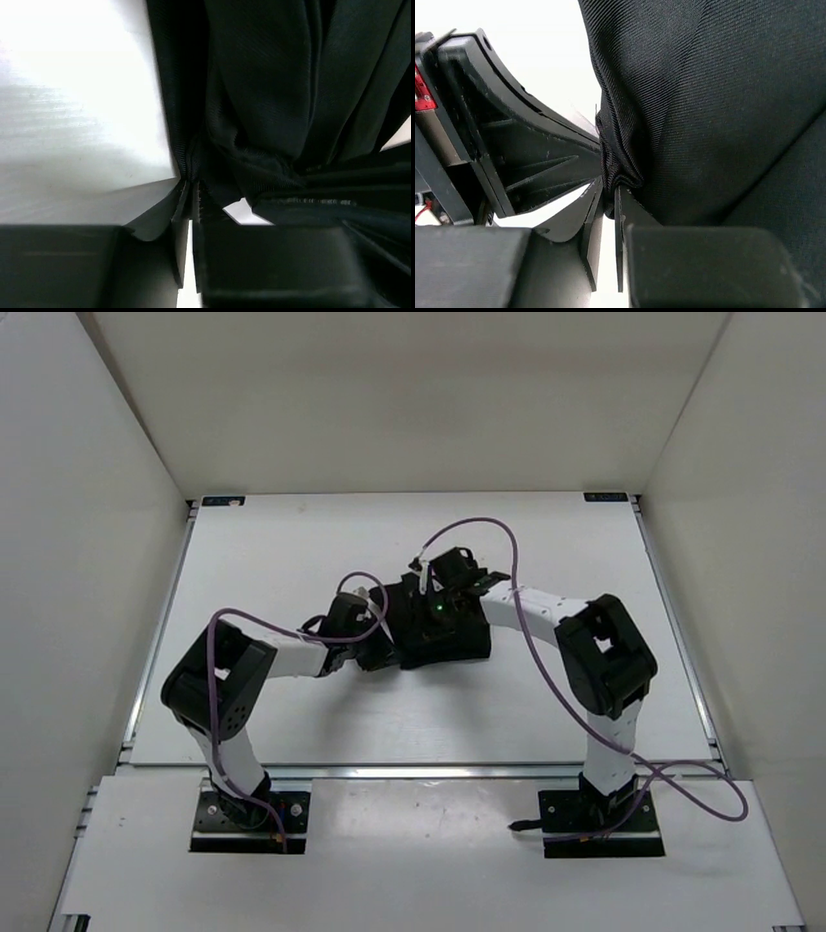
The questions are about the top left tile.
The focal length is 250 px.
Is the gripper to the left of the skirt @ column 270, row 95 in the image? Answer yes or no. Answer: yes
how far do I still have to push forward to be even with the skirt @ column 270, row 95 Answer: 0.5 in
